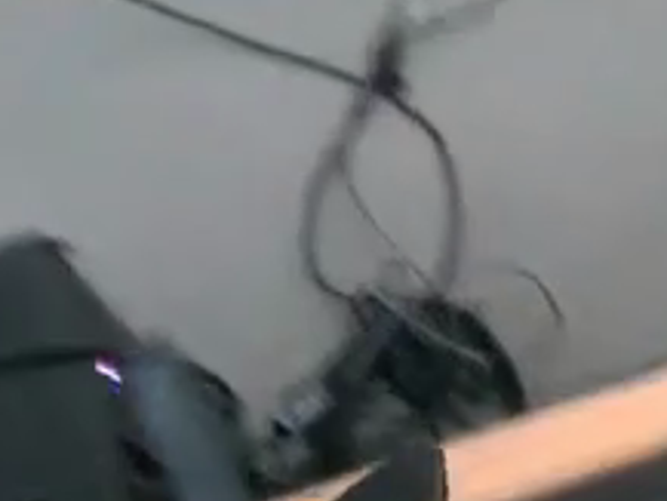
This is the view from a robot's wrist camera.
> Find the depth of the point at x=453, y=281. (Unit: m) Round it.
1.18 meters
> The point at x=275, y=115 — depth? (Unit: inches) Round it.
50 inches
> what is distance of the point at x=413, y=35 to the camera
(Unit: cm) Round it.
130 centimeters
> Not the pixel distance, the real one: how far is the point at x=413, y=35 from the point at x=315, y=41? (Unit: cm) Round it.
12 centimeters
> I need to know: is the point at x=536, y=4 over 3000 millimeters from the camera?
no
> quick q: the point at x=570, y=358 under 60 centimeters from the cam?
no
